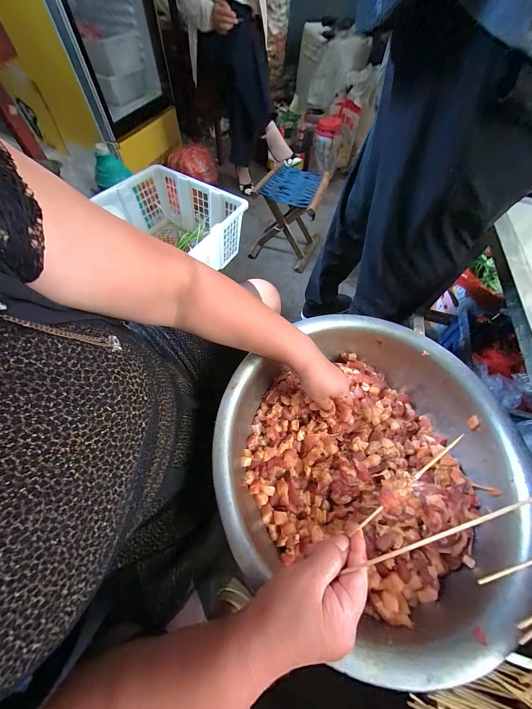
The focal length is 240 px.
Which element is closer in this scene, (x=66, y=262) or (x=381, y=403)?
(x=66, y=262)

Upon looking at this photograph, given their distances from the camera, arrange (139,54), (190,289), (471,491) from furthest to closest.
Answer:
(139,54) → (471,491) → (190,289)

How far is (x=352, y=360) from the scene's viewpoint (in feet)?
1.62

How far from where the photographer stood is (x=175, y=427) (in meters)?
0.32

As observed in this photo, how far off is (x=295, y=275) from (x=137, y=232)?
956 millimetres

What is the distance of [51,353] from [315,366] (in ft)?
0.94

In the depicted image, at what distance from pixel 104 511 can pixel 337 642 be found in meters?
0.21

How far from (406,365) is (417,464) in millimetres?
179

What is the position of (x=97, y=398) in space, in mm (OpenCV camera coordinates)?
(-126, 33, 180)

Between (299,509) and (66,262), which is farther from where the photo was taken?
(299,509)

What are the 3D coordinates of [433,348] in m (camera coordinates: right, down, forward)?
(0.301, -0.011, 0.432)

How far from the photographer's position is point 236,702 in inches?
7.01

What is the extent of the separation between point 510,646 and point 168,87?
2.15 m

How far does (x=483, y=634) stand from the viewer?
259 mm

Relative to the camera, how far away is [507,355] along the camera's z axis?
30.78 inches

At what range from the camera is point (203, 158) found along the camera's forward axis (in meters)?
1.32

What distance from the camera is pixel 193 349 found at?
1.507 feet

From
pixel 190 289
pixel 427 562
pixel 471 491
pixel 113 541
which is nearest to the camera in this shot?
pixel 113 541

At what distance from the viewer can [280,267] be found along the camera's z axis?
115.1cm

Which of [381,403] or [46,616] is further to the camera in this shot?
[381,403]

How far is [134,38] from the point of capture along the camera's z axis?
1.13 m

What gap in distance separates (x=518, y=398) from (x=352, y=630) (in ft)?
2.60

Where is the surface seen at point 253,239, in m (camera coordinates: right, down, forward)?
(-0.062, -0.578, 1.203)
